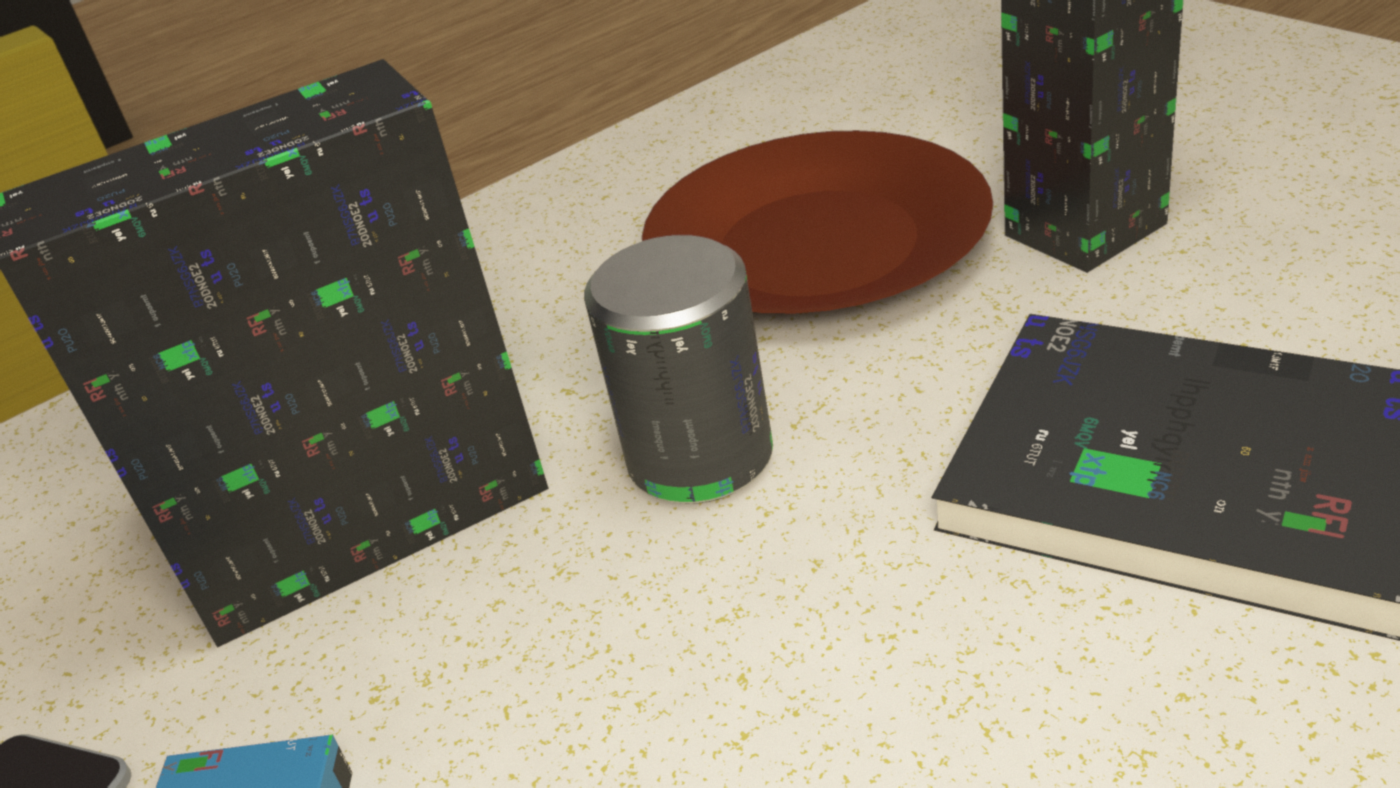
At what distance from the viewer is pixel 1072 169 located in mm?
691

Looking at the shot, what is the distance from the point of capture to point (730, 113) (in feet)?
3.120

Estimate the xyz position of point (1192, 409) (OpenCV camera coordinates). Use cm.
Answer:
(22.4, 0.7, 58.7)

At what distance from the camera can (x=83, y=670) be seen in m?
0.597

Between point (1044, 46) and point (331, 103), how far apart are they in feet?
1.181

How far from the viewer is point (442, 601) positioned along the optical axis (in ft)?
1.954

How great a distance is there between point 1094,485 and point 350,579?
0.344 m

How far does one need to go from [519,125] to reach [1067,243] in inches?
102.10

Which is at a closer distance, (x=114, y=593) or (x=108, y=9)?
(x=114, y=593)

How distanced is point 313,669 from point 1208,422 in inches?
16.30

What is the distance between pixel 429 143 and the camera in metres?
0.527

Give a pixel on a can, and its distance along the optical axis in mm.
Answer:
(681, 367), 567 mm

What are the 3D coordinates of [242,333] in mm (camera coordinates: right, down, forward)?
(-186, -25, 527)

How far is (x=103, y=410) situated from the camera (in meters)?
0.513

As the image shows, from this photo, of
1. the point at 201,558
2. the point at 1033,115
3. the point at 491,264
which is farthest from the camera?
the point at 491,264

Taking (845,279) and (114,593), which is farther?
(845,279)

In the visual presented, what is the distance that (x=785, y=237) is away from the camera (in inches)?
31.24

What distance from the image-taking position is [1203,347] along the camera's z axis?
0.621m
